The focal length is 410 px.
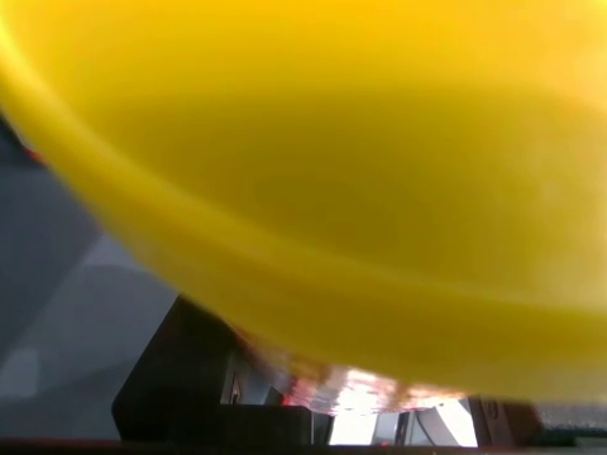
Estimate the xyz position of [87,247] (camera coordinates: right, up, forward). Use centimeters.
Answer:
(-12.9, -1.2, 25.2)

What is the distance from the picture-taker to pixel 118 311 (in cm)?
23.7

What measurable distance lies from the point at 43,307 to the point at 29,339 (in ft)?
0.057

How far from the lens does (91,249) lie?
251 mm

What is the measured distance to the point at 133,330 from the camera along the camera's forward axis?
0.234 m

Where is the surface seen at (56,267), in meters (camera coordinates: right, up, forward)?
(-0.141, -0.023, 0.241)

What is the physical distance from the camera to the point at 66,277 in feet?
0.786

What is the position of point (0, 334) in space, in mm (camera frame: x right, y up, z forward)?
(-156, -55, 217)

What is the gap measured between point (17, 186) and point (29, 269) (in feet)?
0.191

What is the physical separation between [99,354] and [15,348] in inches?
1.57

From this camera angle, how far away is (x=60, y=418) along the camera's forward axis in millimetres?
205

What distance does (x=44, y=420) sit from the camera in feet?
0.667

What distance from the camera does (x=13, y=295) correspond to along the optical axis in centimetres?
22.8

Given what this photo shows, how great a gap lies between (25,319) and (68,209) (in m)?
0.070

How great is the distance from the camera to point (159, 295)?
0.248 meters

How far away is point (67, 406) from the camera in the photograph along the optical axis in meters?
0.208
